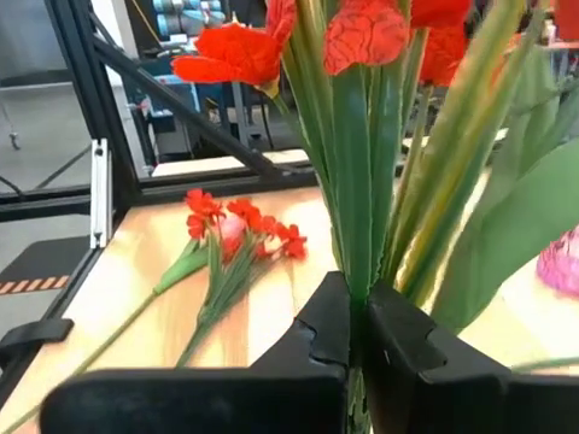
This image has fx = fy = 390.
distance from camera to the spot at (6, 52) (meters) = 4.08
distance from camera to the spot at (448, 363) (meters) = 0.06
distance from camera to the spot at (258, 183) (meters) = 0.60
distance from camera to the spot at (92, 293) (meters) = 0.42
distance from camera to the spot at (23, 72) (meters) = 4.19
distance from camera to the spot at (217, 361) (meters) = 0.32
